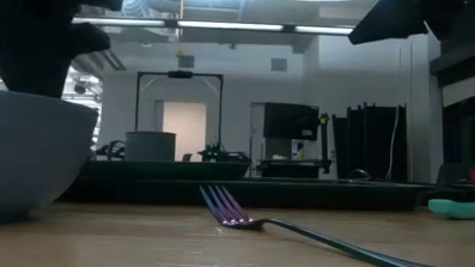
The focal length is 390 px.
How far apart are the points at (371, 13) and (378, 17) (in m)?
0.009
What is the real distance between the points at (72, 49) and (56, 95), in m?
0.044
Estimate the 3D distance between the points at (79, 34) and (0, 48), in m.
0.099
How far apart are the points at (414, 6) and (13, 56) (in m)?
0.360
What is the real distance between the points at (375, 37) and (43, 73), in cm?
34.1
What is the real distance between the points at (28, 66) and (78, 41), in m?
0.057
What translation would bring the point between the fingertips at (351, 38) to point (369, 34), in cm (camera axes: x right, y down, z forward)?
1.2, 0.0, -2.1
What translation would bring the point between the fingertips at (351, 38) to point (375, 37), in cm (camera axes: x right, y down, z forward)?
2.2, 0.1, -1.2
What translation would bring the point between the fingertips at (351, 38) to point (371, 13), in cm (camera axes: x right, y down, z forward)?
1.3, -2.1, -2.4
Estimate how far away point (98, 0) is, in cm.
33.0
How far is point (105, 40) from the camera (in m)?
0.396
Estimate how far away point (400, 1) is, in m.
0.398
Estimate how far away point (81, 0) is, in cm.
34.2
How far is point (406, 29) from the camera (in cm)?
41.3
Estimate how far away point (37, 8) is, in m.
0.316
